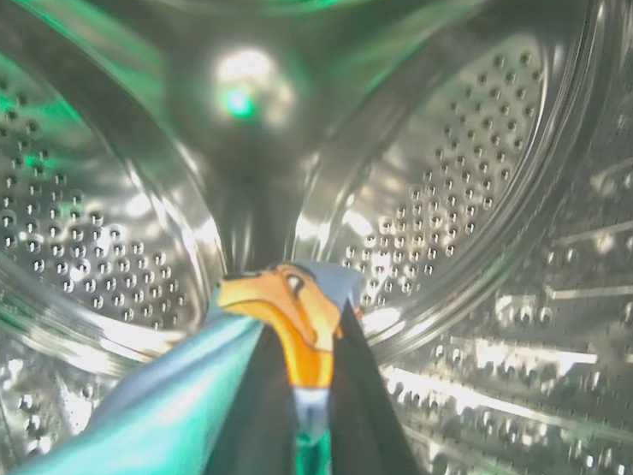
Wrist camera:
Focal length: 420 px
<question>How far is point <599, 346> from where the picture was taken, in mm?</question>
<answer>246 mm from the camera.</answer>
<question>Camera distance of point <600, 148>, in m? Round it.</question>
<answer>0.27 m, roughly.</answer>
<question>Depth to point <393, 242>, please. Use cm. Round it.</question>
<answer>32 cm from the camera.</answer>
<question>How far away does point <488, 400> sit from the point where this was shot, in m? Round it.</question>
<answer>0.28 m from the camera.</answer>
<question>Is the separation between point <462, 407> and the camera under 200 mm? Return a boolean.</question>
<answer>False</answer>
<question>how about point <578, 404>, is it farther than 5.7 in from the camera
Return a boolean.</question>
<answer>True</answer>
